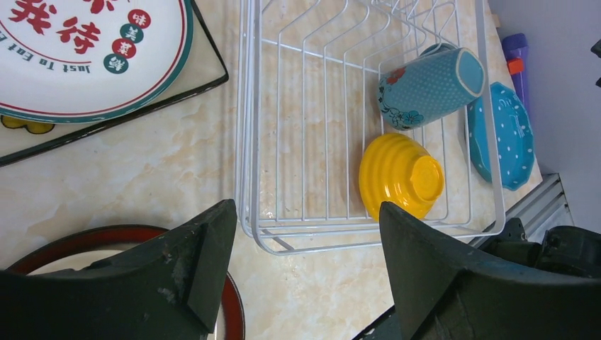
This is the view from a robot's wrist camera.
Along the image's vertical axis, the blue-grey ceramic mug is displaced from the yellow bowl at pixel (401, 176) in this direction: up.
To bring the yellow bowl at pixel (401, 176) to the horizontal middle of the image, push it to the left.
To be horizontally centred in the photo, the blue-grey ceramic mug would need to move left.
